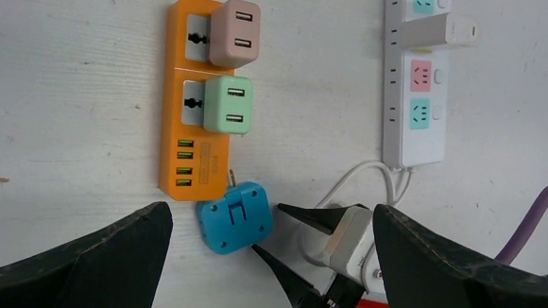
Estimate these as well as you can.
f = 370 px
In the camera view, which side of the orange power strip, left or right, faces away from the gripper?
left
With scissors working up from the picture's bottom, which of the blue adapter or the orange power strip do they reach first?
the blue adapter
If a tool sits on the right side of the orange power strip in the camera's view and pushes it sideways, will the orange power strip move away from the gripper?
yes
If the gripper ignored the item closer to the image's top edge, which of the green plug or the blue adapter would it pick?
the blue adapter
